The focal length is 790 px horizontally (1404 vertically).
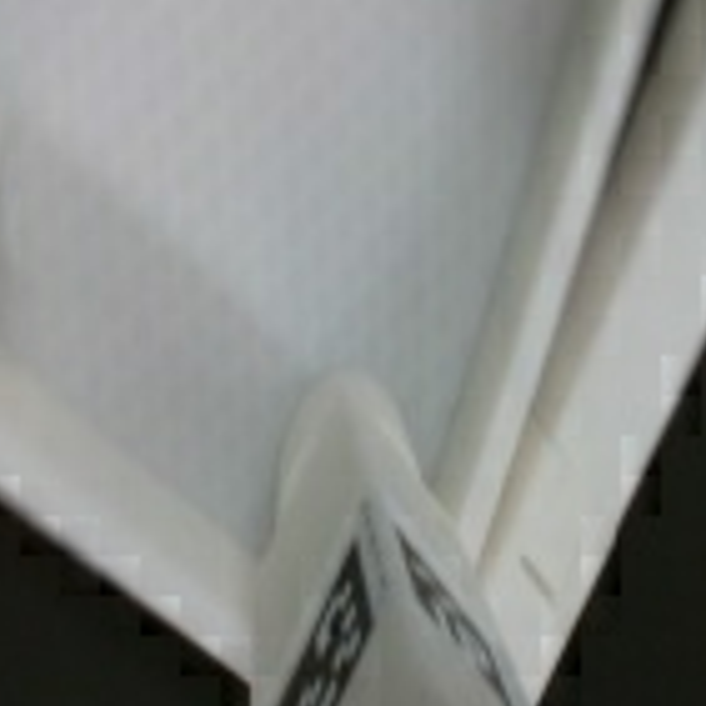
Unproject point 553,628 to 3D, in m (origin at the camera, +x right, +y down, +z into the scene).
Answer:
(0.045, 0.035, 0.174)

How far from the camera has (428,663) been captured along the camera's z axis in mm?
86

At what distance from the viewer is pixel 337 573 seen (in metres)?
0.103

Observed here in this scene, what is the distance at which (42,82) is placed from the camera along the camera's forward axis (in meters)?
0.180

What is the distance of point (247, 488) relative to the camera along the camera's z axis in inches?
7.59

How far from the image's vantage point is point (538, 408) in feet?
0.573

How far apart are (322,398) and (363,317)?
0.016 m

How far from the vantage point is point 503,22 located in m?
0.184

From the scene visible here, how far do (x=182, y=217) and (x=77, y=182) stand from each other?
2.2 centimetres

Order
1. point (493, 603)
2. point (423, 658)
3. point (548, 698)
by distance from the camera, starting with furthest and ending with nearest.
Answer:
point (548, 698) > point (493, 603) > point (423, 658)

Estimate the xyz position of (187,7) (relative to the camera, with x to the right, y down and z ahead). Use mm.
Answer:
(-36, -42, 180)

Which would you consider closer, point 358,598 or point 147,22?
point 358,598

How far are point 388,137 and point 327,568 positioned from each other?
0.298 ft

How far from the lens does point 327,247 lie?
188mm

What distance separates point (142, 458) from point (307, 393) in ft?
0.128

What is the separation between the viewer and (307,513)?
0.126 m

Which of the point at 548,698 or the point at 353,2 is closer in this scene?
the point at 353,2

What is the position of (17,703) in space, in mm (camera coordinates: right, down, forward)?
(-81, 48, 198)

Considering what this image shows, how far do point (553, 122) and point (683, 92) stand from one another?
0.029 meters

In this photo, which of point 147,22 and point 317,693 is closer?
point 317,693

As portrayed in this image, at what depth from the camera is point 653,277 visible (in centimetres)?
16.7

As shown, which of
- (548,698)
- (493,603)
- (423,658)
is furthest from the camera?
(548,698)
